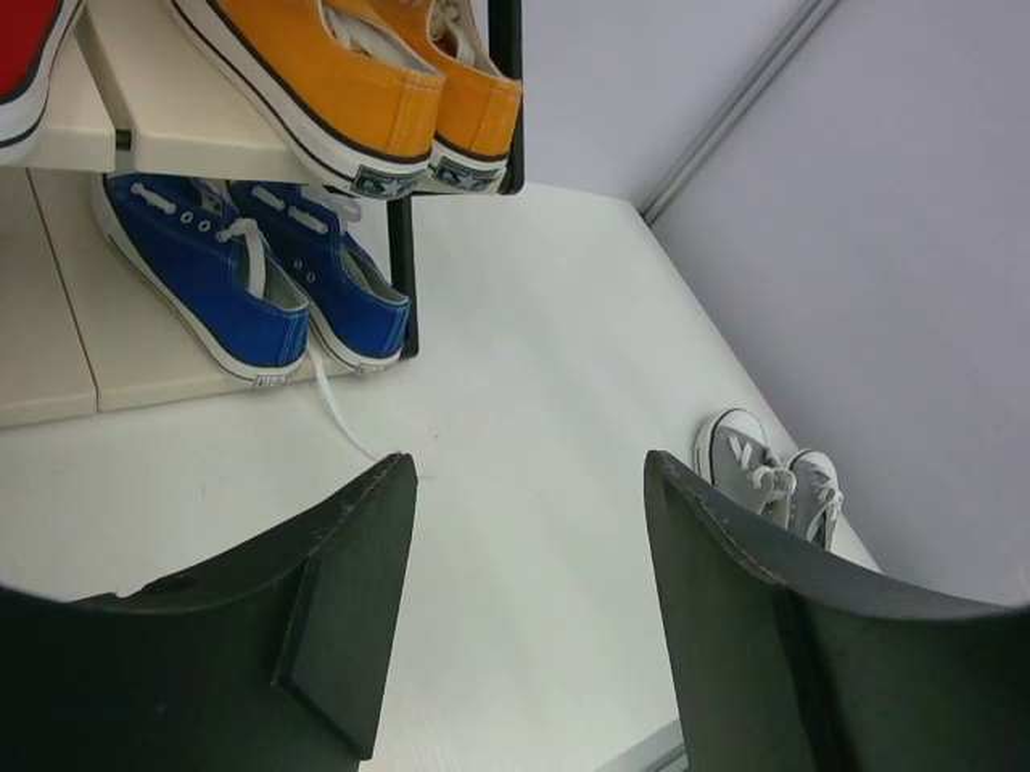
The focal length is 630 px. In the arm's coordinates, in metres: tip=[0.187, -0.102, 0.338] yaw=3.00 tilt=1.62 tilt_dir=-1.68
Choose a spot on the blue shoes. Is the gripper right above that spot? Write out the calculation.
Blue shoes: pixel (242, 283)
Going straight down, the gripper lands at: (259, 763)
Error right in the image: about -0.111 m
Error up in the image: about 0.273 m
Image right, in the arm's axes = (cos(yaw), sin(yaw)) = (cos(3.00), sin(3.00)) = (-0.990, 0.141)
Image up, in the arm's axes = (-sin(yaw), cos(yaw)) = (-0.141, -0.990)
Move = error right * image right + error up * image up = -0.111 * (-0.990, 0.141) + 0.273 * (-0.141, -0.990) = (0.071, -0.286) m
Goal = tip + move = (0.187, -0.102) + (0.071, -0.286) = (0.258, -0.388) m
Length of the move = sqrt(0.071^2 + (-0.286)^2) = 0.295 m
Lined up (within 0.02 m)? 0.295 >= 0.02, so no
